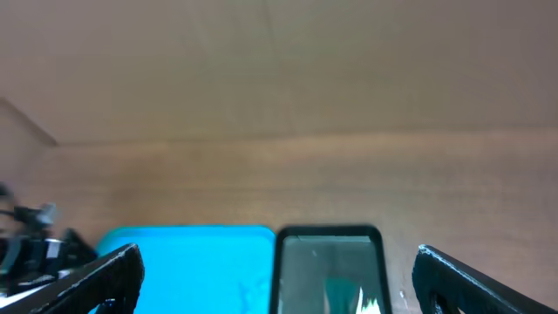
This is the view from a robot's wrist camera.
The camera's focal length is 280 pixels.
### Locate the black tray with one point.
x=279, y=275

